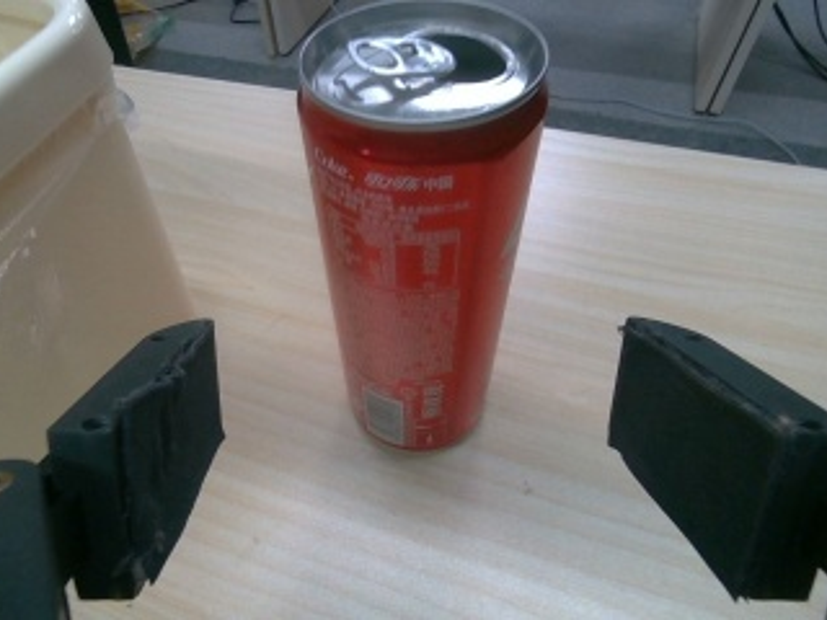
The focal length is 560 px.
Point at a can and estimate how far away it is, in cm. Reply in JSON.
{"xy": [422, 71], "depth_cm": 11.9}
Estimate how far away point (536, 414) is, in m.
0.227
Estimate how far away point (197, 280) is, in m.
0.284
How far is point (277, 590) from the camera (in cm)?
19.3
